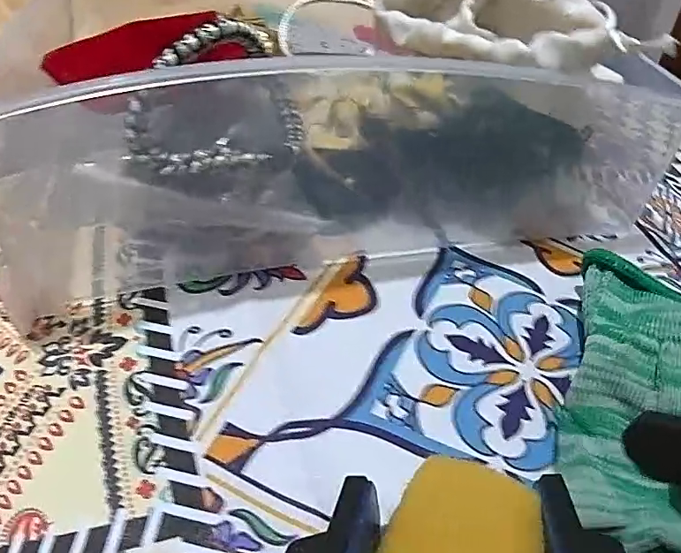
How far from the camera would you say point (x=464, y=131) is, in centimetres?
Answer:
16.0
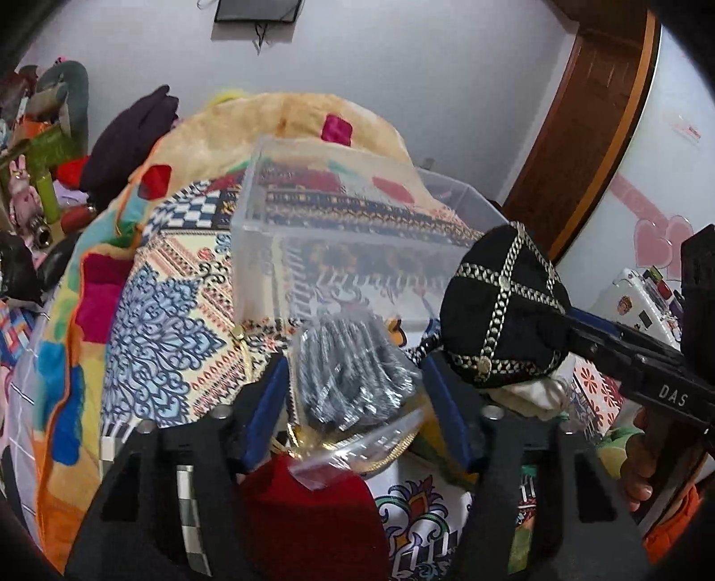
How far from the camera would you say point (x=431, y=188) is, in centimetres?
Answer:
31.1
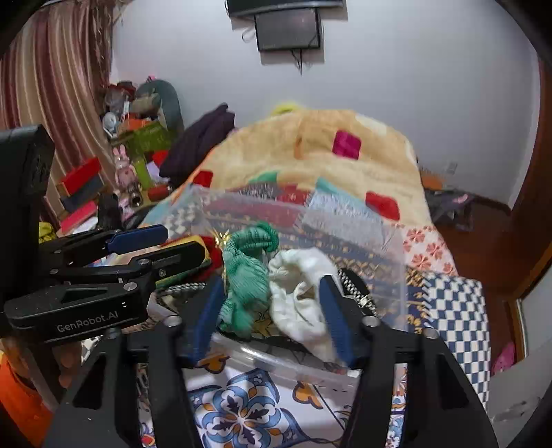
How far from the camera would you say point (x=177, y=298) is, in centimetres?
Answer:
16.0
